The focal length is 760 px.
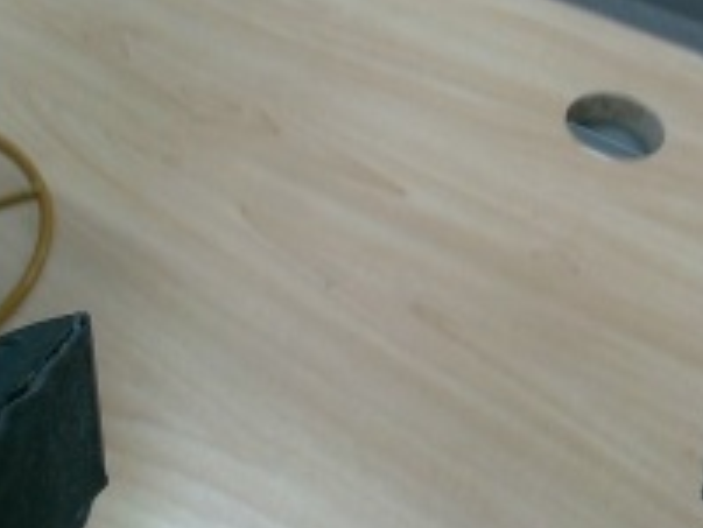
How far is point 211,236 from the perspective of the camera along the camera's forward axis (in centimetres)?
33.3

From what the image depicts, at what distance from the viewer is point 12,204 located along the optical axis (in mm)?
339

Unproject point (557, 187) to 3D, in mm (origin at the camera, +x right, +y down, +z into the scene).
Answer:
(97, -36, 362)

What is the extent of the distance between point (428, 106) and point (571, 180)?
0.270 feet

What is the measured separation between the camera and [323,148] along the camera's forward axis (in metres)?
0.372

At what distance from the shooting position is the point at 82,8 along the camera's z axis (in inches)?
17.12

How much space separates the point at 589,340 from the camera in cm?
30.8

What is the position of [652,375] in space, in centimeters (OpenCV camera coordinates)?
(11.8, 4.4, 29.9)

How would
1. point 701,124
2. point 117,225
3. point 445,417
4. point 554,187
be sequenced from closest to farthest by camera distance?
point 445,417 → point 117,225 → point 554,187 → point 701,124

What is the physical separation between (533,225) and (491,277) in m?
0.038

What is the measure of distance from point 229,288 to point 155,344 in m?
0.039

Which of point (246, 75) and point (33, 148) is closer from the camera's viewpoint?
point (33, 148)

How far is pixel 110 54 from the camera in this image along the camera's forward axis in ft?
1.347

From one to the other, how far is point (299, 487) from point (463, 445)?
0.203 ft

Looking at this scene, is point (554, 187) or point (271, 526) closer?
point (271, 526)

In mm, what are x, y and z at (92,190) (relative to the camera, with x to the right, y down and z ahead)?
(-118, -33, 347)

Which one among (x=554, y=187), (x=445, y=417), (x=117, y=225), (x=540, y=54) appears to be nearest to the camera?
(x=445, y=417)

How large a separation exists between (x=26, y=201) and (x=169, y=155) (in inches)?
2.68

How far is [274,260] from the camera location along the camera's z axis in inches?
12.86

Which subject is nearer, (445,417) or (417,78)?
(445,417)

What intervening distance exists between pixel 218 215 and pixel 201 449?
0.373 feet

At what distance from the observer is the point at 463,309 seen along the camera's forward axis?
31.5cm

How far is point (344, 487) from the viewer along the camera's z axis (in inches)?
10.37
